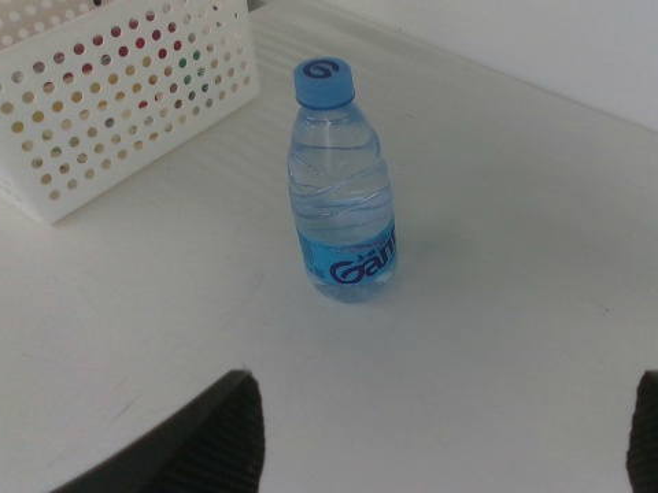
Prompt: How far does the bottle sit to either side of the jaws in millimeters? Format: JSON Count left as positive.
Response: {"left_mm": 51}

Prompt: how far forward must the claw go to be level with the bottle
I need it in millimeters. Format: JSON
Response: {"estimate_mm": 245}

